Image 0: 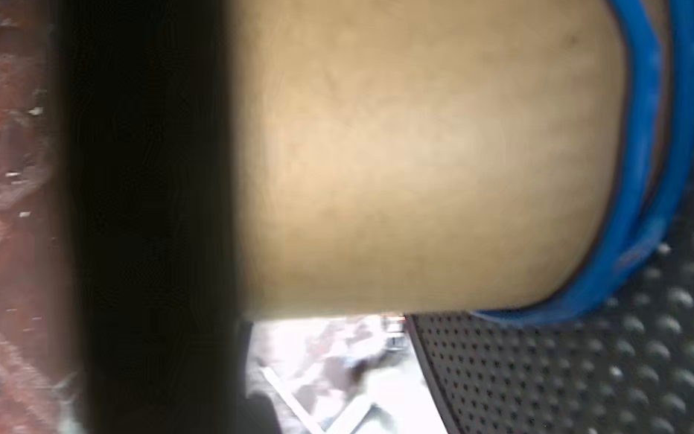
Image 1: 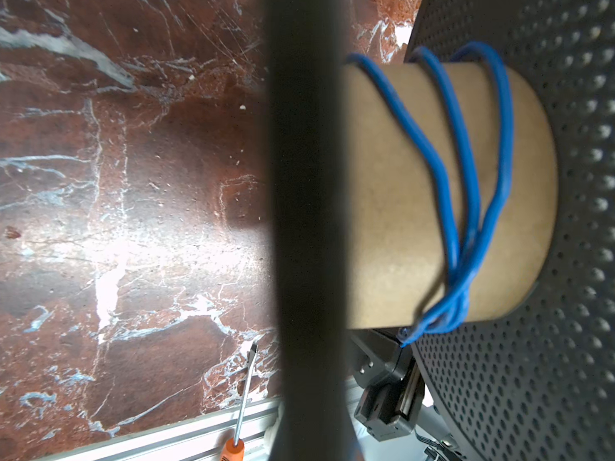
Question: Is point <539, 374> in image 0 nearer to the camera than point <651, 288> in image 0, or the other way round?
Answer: point <651, 288> in image 0

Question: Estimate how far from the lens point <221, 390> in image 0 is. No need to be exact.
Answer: 75 mm

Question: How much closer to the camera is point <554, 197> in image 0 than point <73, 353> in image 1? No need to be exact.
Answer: 94 mm

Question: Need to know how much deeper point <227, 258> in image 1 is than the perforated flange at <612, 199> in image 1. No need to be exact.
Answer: 150 mm

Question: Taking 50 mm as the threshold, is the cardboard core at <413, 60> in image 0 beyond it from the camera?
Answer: yes

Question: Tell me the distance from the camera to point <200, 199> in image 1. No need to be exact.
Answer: 181 mm

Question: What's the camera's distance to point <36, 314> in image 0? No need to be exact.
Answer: 295 mm

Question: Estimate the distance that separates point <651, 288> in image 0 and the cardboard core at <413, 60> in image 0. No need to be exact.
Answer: 49 mm

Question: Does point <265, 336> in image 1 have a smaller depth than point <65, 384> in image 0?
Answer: yes

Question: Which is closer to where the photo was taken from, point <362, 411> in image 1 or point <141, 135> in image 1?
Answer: point <141, 135> in image 1

